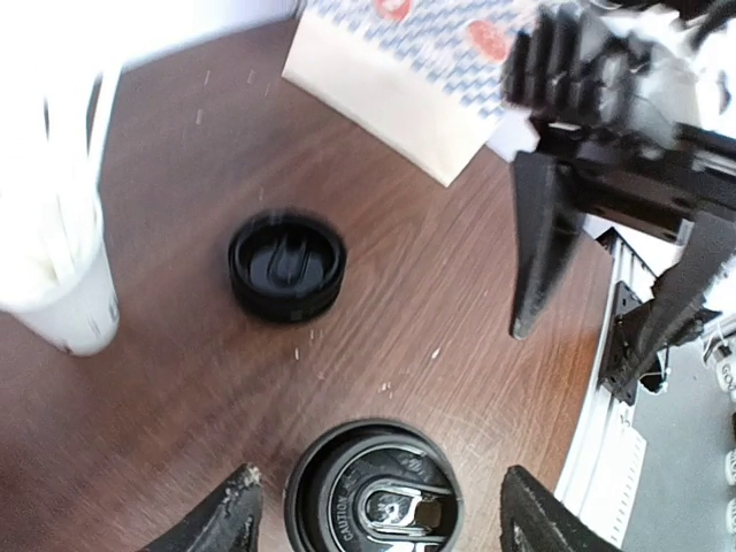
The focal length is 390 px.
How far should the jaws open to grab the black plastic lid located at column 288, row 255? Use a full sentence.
To fit around the black plastic lid located at column 288, row 255, the fingers should spread 8.5 cm.
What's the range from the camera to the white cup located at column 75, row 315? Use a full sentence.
The distance between the lens and the white cup located at column 75, row 315 is 18.0 cm.
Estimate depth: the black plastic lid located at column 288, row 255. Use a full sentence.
Relative to the camera, the black plastic lid located at column 288, row 255 sits at a depth of 30.1 cm.
